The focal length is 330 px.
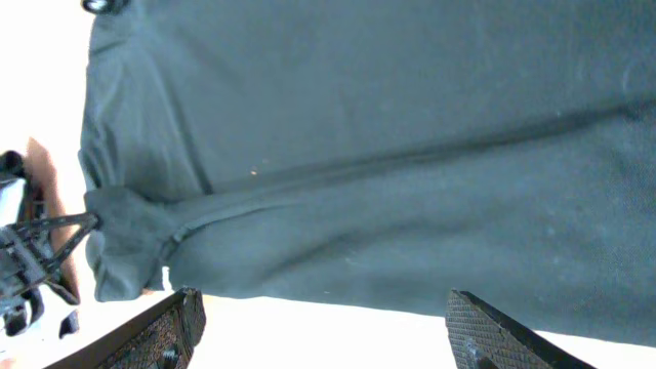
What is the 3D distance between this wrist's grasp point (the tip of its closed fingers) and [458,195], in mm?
150

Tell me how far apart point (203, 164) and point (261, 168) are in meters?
0.080

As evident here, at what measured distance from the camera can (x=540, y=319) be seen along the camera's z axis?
196 millimetres

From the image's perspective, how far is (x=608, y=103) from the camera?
17.1 centimetres

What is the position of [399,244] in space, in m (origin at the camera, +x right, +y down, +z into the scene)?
(0.053, 0.044, 0.239)

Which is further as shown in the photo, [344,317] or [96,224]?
[96,224]

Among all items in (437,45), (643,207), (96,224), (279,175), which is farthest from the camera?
(96,224)

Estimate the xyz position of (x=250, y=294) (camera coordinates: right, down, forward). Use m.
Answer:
(-0.072, 0.107, 0.320)

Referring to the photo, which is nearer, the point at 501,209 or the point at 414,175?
the point at 501,209

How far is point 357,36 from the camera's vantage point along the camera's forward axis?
24.1 cm

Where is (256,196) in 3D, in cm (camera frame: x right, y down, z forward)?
(-6.3, 1.2, 30.7)

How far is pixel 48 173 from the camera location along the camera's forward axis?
0.550m

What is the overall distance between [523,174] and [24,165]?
30.80 inches

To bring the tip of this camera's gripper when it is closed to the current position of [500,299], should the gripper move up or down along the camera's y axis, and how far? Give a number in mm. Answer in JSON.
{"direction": "down", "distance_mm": 38}

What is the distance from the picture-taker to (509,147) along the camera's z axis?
19.7 centimetres

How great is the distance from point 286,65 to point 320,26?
0.138 ft

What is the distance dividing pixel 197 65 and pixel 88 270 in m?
0.379

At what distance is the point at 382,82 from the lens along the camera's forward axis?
234 mm

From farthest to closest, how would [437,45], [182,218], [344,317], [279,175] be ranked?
[182,218] > [279,175] > [344,317] > [437,45]

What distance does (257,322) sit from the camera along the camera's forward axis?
12.65 inches

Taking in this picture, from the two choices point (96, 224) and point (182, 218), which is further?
point (96, 224)

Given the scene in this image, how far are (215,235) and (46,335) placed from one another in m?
0.422

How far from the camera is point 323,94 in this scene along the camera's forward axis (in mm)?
261

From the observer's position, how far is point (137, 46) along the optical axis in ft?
1.266

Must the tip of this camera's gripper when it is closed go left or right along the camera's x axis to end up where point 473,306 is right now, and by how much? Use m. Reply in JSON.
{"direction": "right", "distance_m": 0.036}

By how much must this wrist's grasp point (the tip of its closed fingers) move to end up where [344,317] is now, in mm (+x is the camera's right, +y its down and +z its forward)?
(17, 74, 174)

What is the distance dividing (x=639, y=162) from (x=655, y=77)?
0.042 metres
